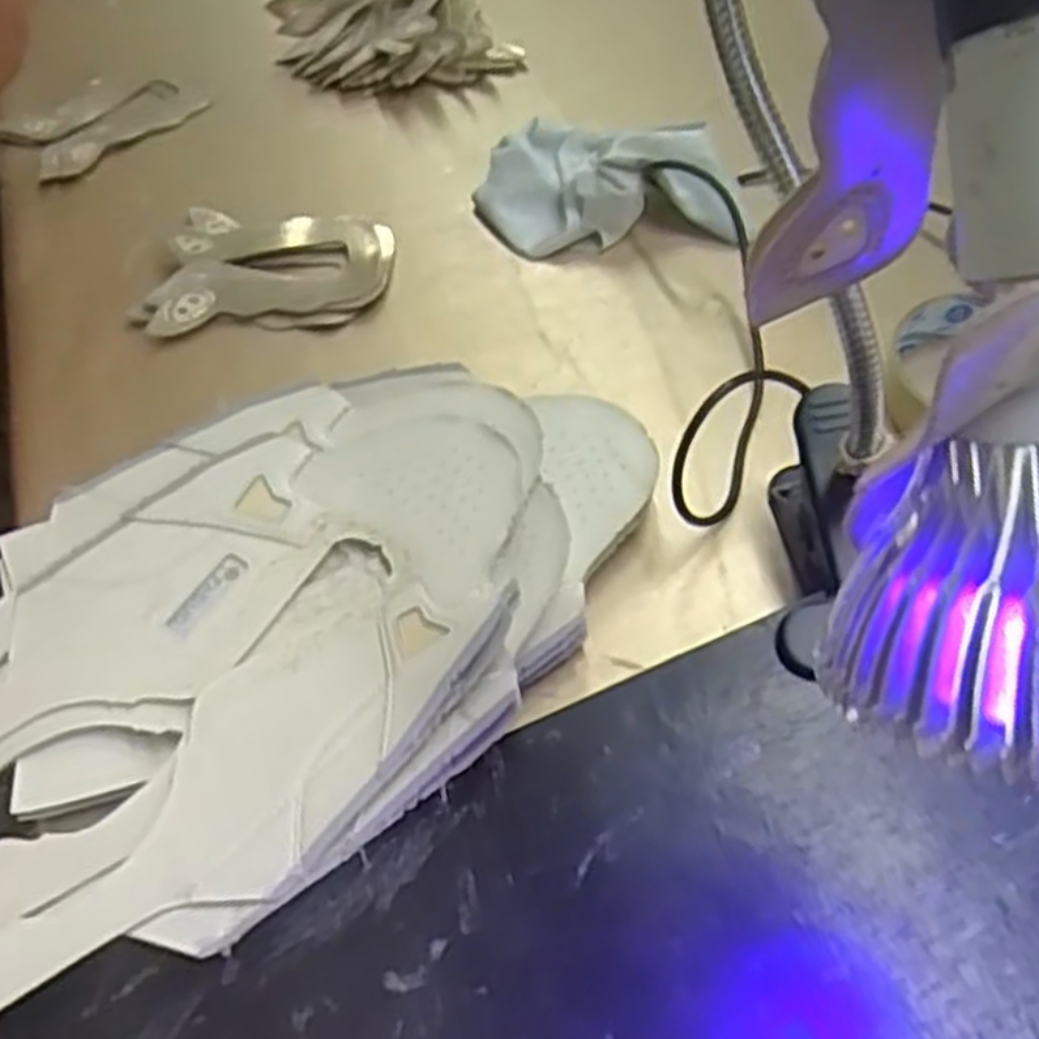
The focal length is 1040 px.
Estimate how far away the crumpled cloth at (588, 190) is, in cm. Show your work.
Edges: (472, 200), (734, 190)
True size ≈ 13.4 cm
Size in the image = √((734 - 472)² + (200 - 190)²) = 262 px
Depth = focal length · true size / size in the image = 1040 · 13.4 / 262 = 53.2 cm
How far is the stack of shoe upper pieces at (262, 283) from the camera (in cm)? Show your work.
Edges: (147, 294), (384, 294)
True size ≈ 11.7 cm
Size in the image = 384 - 147 = 237 px
Depth = focal length · true size / size in the image = 1040 · 11.7 / 237 = 51.3 cm
